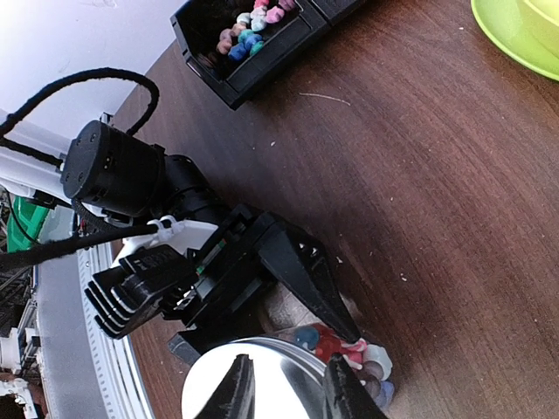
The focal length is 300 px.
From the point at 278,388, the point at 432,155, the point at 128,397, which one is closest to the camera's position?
the point at 278,388

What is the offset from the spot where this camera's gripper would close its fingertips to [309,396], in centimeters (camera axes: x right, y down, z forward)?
(0.8, 1.6, 0.2)

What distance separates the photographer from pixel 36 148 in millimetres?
171

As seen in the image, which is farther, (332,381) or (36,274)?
(36,274)

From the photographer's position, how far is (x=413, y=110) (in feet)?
0.654

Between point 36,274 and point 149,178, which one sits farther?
point 36,274

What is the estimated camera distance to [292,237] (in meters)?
0.160

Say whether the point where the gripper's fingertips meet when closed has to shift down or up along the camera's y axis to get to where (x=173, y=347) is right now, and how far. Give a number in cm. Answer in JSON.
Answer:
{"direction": "down", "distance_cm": 3.9}

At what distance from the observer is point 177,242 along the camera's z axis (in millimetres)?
162

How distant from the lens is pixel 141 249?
0.122 m

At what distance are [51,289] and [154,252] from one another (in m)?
0.660

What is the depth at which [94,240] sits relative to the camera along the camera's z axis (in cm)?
11.1

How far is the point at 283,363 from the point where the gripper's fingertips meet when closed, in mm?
12

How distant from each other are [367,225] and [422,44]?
16.1 centimetres

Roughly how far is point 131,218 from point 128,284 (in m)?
0.122

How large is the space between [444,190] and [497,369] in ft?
0.398

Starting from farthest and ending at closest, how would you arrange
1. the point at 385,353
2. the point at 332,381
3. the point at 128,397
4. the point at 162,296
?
the point at 128,397
the point at 385,353
the point at 162,296
the point at 332,381

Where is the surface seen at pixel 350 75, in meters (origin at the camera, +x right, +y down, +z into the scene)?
(0.058, -0.115, 0.237)

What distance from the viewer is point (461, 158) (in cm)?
17.3

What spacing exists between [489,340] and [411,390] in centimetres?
5.9

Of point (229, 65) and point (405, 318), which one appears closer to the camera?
point (405, 318)

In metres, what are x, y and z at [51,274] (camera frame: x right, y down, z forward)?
(-0.558, 0.161, 0.546)

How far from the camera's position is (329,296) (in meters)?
0.158

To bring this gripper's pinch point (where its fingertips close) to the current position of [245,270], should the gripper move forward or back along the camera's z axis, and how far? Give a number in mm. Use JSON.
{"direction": "forward", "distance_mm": 87}

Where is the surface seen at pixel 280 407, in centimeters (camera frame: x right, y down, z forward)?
(-0.1, 7.7, 9.6)

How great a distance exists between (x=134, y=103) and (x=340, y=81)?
0.400 metres

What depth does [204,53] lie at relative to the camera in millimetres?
287
